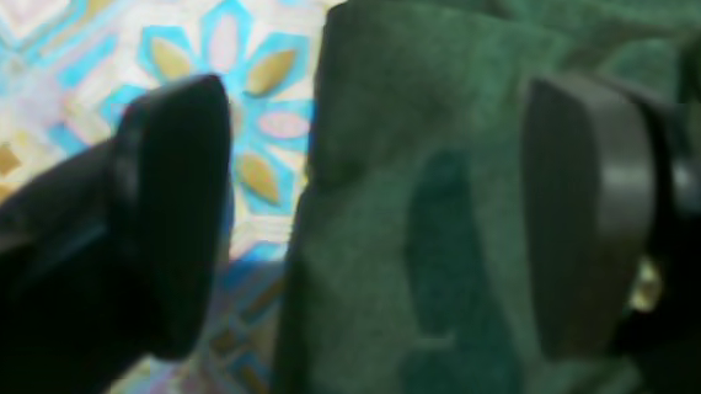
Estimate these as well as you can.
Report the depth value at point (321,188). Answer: 19.4 centimetres.
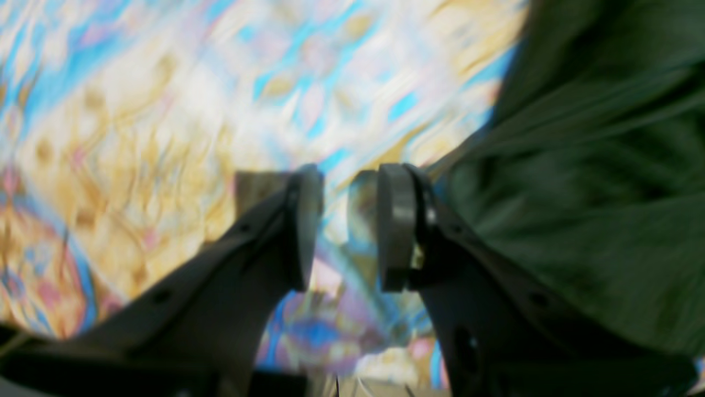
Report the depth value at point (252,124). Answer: 12.9 centimetres.
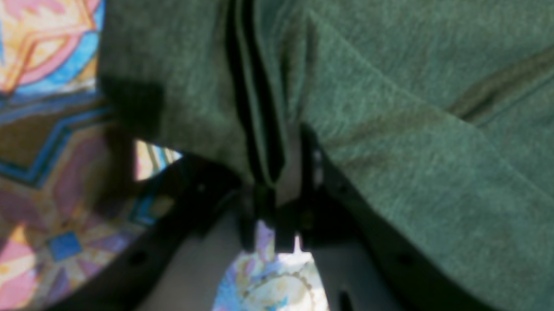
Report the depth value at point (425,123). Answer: 13.7 centimetres.
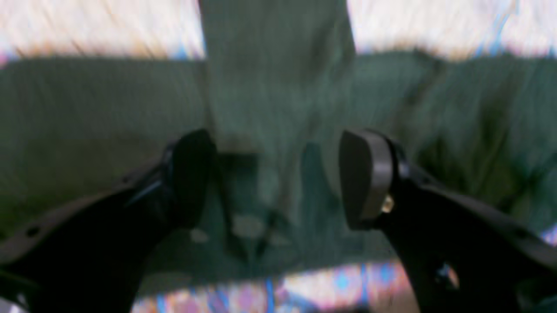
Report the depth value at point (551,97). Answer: 20.4 centimetres.
